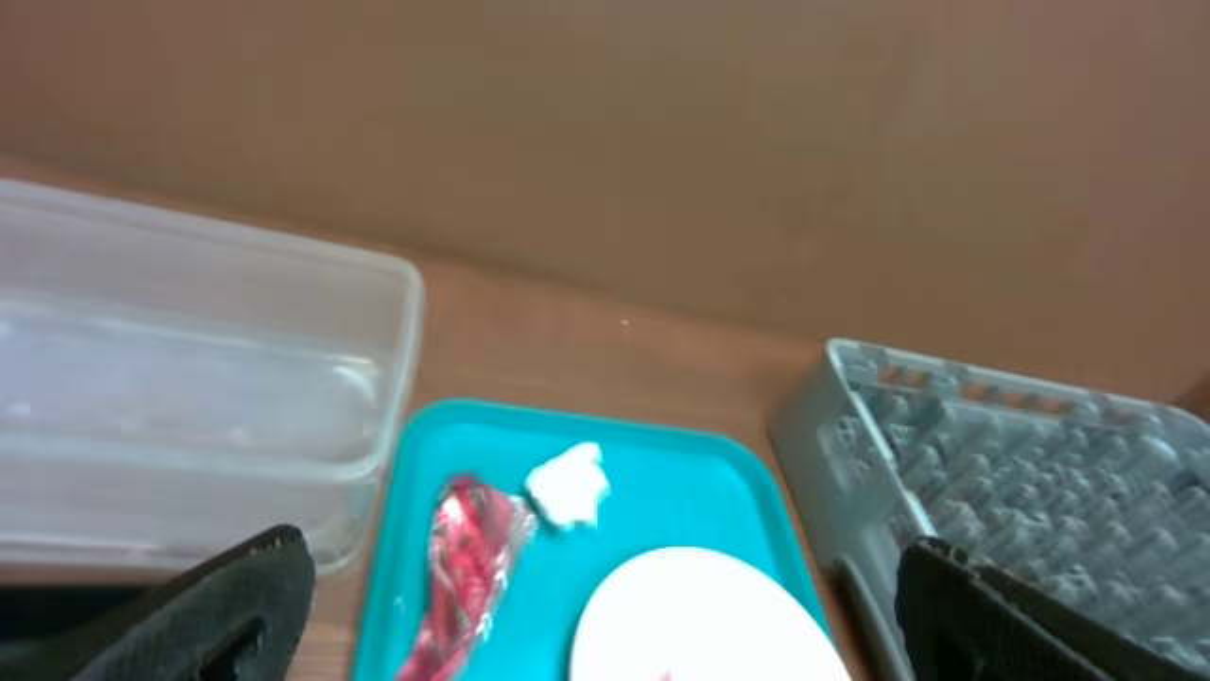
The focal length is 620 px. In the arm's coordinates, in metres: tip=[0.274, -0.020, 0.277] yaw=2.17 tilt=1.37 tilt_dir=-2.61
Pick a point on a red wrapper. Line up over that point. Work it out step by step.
Red wrapper: pixel (484, 521)
Spot straight below the gripper: below the picture
Gap right in the picture ≈ 0.007 m
Gap up in the picture ≈ 0.185 m
Picture right, in the arm's axes = (cos(yaw), sin(yaw)) = (cos(2.17), sin(2.17)) = (-0.564, 0.826)
Picture up, in the arm's axes = (-sin(yaw), cos(yaw)) = (-0.826, -0.564)
Move = gap right * picture right + gap up * picture up = 0.007 * (-0.564, 0.826) + 0.185 * (-0.826, -0.564) = (-0.157, -0.099) m
Target = tip + move = (0.274, -0.020) + (-0.157, -0.099) = (0.117, -0.119) m
Length of the move = sqrt((-0.157)^2 + (-0.099)^2) = 0.186 m
Lined up before the move (within 0.02 m)? 0.186 >= 0.02, so no
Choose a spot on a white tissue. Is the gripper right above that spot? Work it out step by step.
White tissue: pixel (564, 483)
Spot straight below the gripper: below the picture
Gap right in the picture ≈ 0.056 m
Gap up in the picture ≈ 0.223 m
Picture right, in the arm's axes = (cos(yaw), sin(yaw)) = (cos(2.17), sin(2.17)) = (-0.564, 0.826)
Picture up, in the arm's axes = (-sin(yaw), cos(yaw)) = (-0.826, -0.564)
Move = gap right * picture right + gap up * picture up = 0.056 * (-0.564, 0.826) + 0.223 * (-0.826, -0.564) = (-0.216, -0.080) m
Target = tip + move = (0.274, -0.020) + (-0.216, -0.080) = (0.058, -0.100) m
Length of the move = sqrt((-0.216)^2 + (-0.080)^2) = 0.230 m
Lined up (within 0.02 m)? 0.230 >= 0.02, so no
